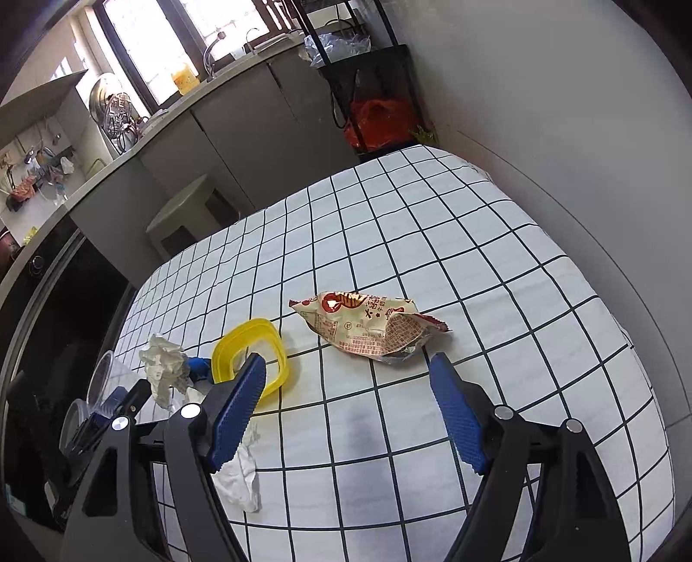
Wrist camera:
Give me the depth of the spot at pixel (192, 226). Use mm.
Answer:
I'd say 786 mm.
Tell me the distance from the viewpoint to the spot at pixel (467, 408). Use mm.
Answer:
That's 74 mm.
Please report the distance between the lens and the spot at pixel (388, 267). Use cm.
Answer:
23.9 cm.
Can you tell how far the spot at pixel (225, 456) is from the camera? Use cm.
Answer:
It's 6.4 cm away.
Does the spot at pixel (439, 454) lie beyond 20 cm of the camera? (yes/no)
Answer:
no
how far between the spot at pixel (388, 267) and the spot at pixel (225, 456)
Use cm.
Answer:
About 20.5 cm, straight-line.
